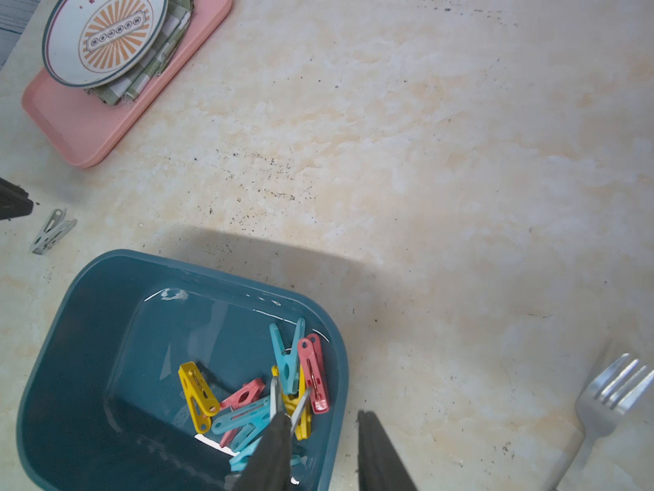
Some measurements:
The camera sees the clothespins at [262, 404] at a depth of 0.213 m.
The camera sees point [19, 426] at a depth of 0.195 m.
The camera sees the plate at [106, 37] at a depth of 0.399 m.
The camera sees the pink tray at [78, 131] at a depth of 0.384 m.
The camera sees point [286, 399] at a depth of 0.211 m.
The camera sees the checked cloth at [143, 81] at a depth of 0.367 m.
